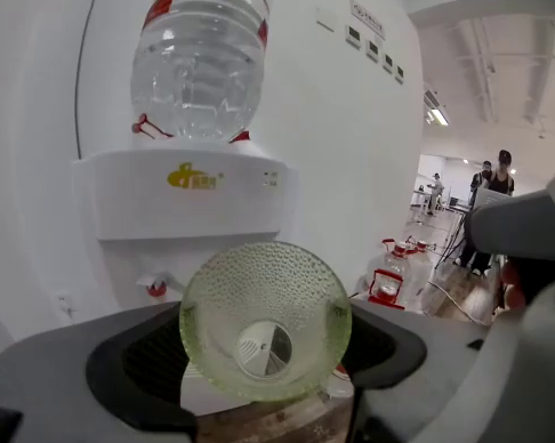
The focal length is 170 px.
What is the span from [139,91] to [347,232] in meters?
0.88

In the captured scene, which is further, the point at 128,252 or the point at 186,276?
the point at 186,276

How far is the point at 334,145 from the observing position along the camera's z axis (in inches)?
24.56

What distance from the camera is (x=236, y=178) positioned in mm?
204

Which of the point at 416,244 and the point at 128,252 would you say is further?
the point at 416,244

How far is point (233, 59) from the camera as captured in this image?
199mm

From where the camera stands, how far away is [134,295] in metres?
0.19

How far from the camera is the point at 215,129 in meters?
0.26

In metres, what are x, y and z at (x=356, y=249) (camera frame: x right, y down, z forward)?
(0.436, 0.155, 0.904)

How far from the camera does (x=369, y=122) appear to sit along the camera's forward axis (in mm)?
680

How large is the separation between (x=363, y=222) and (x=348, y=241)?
0.434 ft

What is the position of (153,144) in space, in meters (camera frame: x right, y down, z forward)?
(-0.181, -0.113, 0.202)

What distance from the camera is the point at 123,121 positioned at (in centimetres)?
28.6

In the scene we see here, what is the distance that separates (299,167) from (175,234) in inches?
19.26

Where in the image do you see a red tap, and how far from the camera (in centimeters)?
[155,288], 18.6 centimeters

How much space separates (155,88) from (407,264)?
4.081 feet

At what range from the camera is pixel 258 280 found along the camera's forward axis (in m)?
0.10

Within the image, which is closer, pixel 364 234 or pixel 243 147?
pixel 243 147

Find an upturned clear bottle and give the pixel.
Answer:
[202,45]
